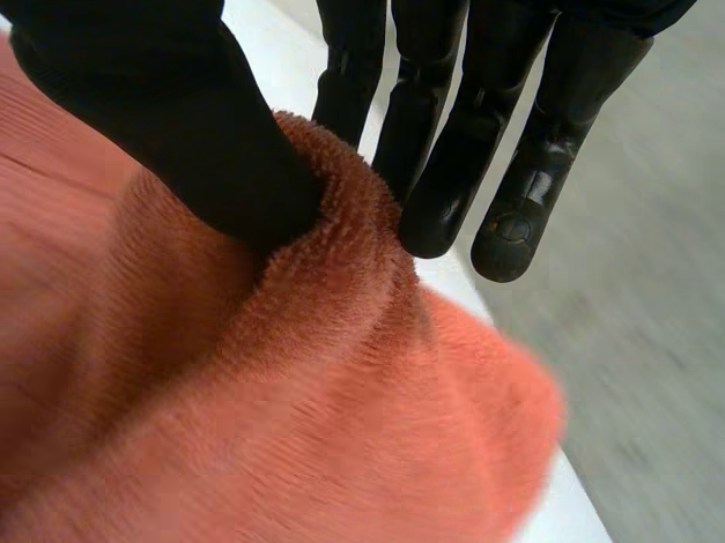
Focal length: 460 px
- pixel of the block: Not in frame
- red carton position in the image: Red carton not found
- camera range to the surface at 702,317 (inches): 20.4
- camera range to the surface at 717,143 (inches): 20.9
